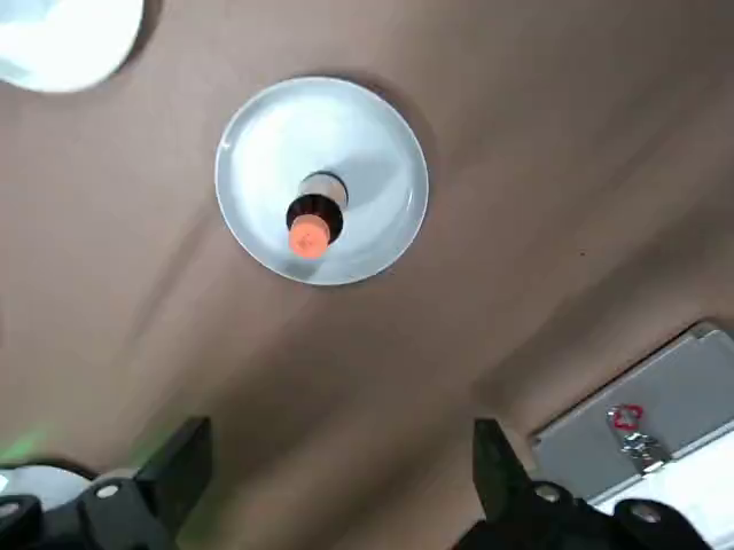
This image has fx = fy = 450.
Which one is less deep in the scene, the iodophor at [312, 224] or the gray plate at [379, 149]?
The iodophor.

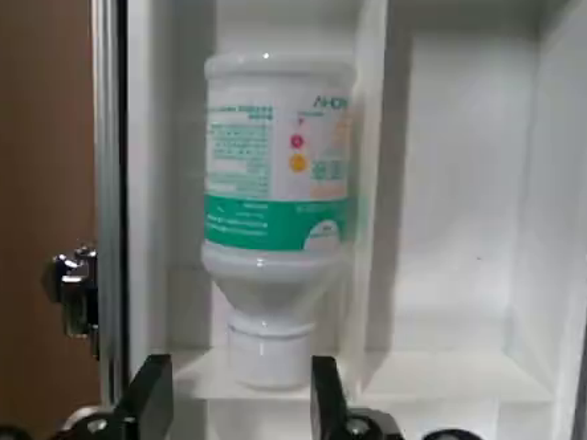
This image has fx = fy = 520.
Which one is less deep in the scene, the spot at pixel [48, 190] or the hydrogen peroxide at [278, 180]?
The hydrogen peroxide at [278, 180].

